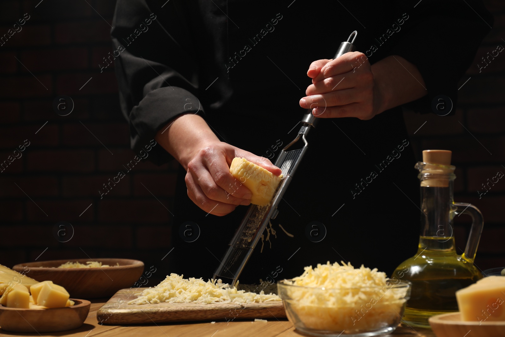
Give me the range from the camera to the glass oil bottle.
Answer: 34.2 inches
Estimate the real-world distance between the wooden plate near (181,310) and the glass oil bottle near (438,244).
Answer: 12.8 inches
